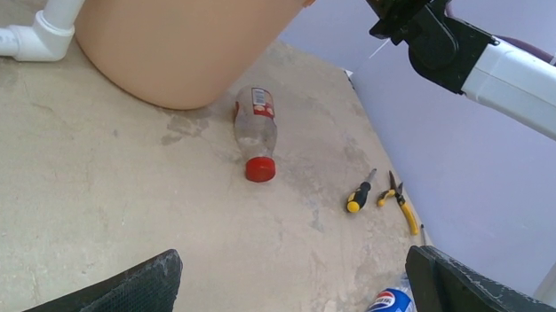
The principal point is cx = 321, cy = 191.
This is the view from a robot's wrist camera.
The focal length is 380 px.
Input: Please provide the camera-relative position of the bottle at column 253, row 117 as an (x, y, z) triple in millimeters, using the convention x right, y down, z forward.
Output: [-97, -106, 544]
